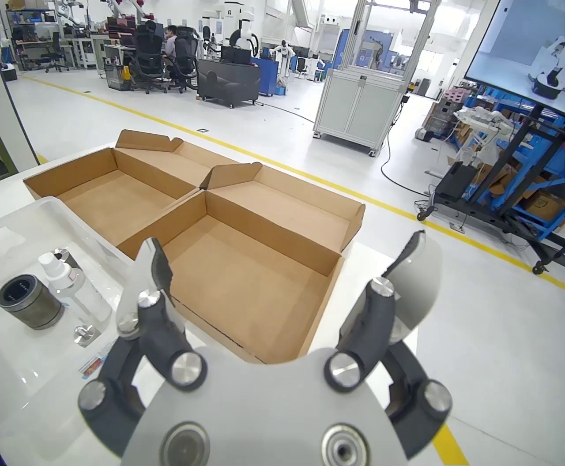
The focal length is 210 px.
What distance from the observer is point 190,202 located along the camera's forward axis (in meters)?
0.439

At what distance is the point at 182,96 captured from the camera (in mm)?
3297

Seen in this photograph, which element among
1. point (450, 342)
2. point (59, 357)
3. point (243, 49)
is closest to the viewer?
point (59, 357)

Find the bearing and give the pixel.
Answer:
(31, 305)

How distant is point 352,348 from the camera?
6.5cm

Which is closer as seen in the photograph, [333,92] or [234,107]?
[333,92]

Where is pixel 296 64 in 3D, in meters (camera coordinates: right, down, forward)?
(0.494, -3.892, 5.023)

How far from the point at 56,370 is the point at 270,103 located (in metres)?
4.018

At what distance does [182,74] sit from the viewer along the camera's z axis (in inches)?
134.14

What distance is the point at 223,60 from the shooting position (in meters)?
2.860

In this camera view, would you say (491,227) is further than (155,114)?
No

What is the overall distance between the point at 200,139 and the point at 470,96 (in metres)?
3.934

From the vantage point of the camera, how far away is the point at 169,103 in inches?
115.60

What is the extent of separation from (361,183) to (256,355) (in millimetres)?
1895

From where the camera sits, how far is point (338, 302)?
38.2cm

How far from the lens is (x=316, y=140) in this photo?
2560 mm

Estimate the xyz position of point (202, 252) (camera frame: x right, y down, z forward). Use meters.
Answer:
(-0.147, 0.058, 0.420)

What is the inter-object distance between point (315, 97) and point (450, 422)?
5.072 metres
